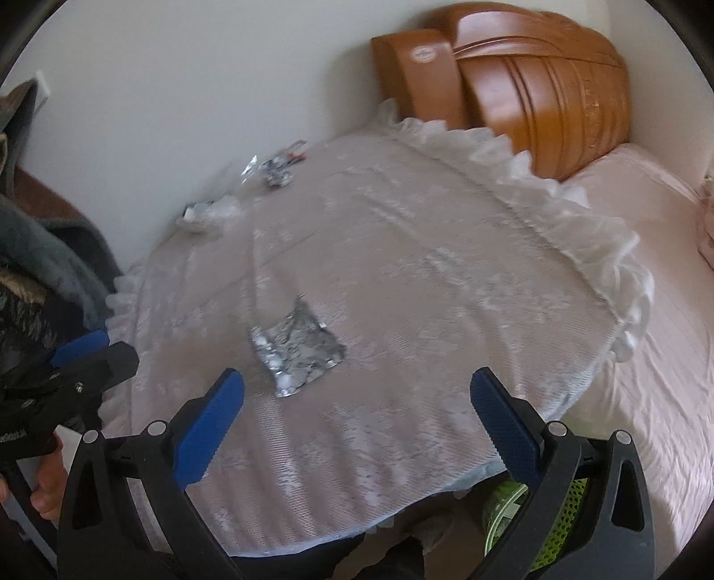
Prompt: Find the depth of the crumpled silver foil wrapper at (294,346). Tell me briefly.
Response: Around 24.7cm.

Prompt: Seen from the camera, which is farther off, the spot at (411,148) or the spot at (464,387)? Tell me briefly.
Response: The spot at (411,148), I'd say.

Prompt: Tell me the distance from the viewpoint to the spot at (219,142). Tell me briefly.
Response: Depth: 42.7cm.

Prompt: Okay, the spot at (262,395) versus the spot at (178,346): which one's closer to the camera? Tell me briefly.
Response: the spot at (262,395)

